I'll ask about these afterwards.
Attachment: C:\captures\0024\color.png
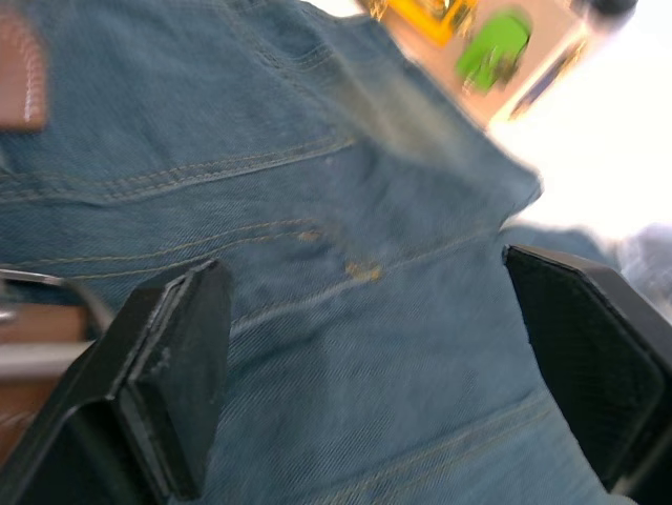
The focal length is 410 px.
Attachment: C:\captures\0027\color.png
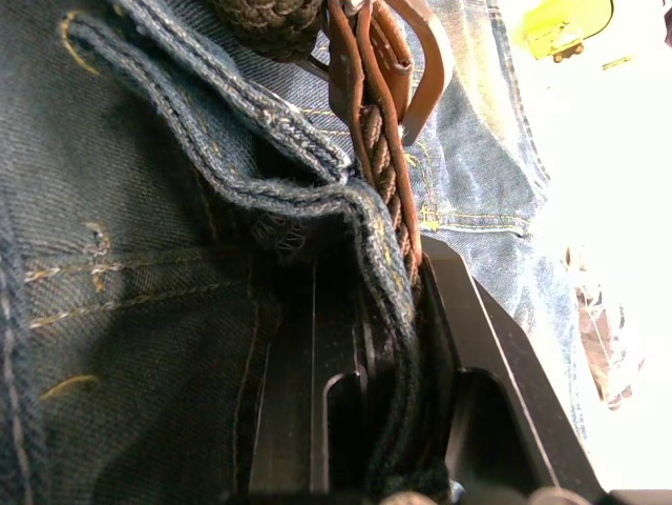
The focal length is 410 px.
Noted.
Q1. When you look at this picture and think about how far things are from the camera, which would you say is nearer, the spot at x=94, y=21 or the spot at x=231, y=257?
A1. The spot at x=94, y=21

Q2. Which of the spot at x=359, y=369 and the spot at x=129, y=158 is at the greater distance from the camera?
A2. The spot at x=129, y=158

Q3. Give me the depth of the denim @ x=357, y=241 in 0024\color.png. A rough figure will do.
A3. 222 mm

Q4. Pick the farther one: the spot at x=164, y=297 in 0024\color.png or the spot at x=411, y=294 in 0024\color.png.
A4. The spot at x=411, y=294 in 0024\color.png

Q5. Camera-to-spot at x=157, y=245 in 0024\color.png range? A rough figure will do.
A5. 164 mm

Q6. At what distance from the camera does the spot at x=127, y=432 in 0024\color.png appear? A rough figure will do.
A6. 58 mm

